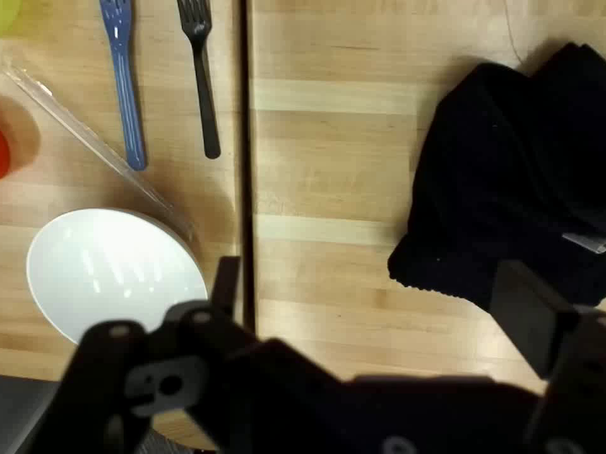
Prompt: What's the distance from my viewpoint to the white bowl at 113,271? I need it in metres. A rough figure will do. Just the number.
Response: 0.48

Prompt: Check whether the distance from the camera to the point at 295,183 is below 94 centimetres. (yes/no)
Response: yes

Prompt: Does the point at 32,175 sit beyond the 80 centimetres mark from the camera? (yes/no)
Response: no

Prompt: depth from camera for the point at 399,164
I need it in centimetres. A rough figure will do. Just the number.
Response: 43

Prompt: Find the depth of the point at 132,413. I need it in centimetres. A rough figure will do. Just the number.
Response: 11

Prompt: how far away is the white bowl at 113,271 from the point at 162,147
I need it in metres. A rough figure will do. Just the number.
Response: 0.15

